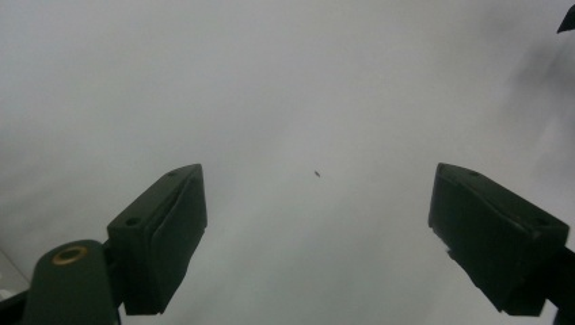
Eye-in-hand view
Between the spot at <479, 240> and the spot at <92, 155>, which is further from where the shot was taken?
spot at <92, 155>
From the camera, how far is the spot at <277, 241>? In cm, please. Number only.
18.9
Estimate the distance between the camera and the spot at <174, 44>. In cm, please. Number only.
21.7
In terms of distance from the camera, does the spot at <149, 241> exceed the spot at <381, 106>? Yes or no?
No.
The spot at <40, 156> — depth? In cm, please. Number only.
17.6
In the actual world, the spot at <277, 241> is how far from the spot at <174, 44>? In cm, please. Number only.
16.2
